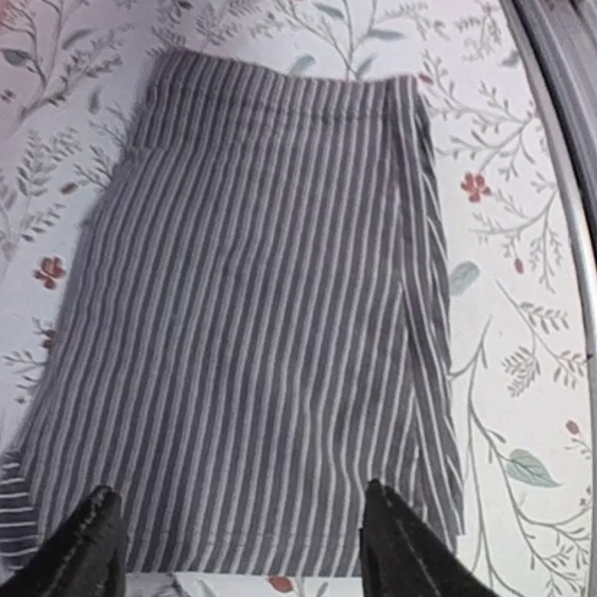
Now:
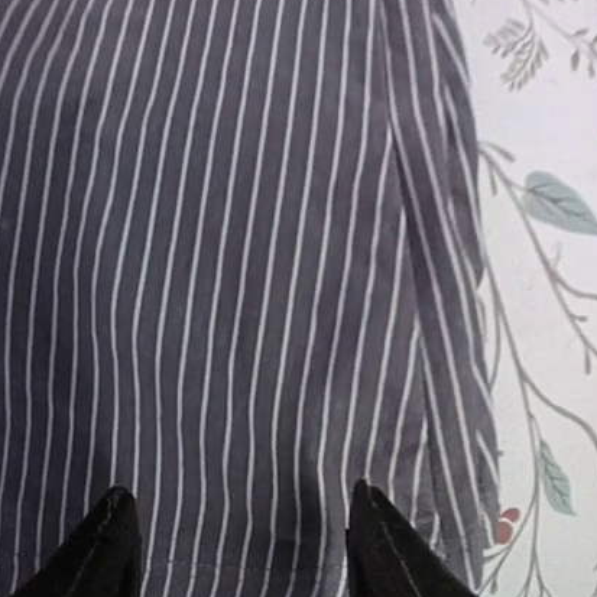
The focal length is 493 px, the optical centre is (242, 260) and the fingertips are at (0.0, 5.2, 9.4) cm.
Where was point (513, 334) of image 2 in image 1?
[488, 544]
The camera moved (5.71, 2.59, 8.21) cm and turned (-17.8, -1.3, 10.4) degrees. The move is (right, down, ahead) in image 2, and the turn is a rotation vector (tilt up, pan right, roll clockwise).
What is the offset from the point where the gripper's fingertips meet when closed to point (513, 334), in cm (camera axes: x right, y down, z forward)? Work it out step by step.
In image 1: (488, 544)
Lens distortion: too large to triangulate
Depth by eye ≈ 11.9 cm
Right of the camera ≈ 7.4 cm
Down from the camera ≈ 2.0 cm
Offset = (right, down, depth) - fingertips = (7.4, 2.0, 11.9) - (0.0, 5.2, 9.4) = (7.4, -3.2, 2.5) cm
Would closing now pinch that exact spot? no
